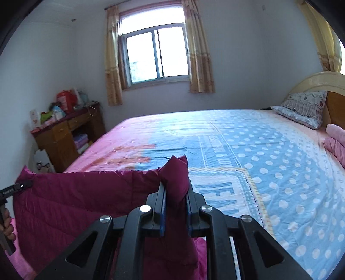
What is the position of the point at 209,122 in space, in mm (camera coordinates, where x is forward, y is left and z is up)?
(807, -231, 172)

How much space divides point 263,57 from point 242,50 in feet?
1.183

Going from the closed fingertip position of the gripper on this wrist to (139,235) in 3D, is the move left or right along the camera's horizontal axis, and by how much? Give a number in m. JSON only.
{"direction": "left", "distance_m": 0.018}

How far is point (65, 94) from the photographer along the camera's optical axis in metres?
1.401

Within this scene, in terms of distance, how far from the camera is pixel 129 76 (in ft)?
5.820

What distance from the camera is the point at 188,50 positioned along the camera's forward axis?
57.00 inches

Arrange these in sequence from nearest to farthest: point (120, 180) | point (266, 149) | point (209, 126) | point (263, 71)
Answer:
point (120, 180)
point (266, 149)
point (209, 126)
point (263, 71)

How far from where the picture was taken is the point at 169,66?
169.8cm

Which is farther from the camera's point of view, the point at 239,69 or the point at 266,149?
the point at 239,69

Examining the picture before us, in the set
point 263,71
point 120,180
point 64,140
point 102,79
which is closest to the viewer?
point 120,180

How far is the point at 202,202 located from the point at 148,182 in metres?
0.053

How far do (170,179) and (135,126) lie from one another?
88.2cm

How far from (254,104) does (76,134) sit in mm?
2694

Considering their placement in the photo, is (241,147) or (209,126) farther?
(209,126)

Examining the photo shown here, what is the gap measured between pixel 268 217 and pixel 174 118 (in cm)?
88.3

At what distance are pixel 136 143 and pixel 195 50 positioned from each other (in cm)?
152.7

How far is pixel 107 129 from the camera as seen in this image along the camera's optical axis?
6.848ft

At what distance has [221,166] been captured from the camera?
1.337 ft

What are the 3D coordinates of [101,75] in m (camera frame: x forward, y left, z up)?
(1.675, 1.154, 1.204)

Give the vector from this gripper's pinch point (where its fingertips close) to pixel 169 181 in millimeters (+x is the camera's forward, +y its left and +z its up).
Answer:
(-28, 4, 12)

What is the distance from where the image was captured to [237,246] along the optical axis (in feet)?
0.180

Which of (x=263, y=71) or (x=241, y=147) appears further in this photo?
(x=263, y=71)

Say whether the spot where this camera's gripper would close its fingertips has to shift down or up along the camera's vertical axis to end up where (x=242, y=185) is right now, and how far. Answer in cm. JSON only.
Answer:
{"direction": "down", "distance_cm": 6.2}

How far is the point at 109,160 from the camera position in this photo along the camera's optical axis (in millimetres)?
521

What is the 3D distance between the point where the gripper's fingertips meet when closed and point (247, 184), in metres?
0.284

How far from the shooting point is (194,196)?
0.088m

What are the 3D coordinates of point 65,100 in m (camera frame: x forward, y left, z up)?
(1.408, 1.627, 0.743)
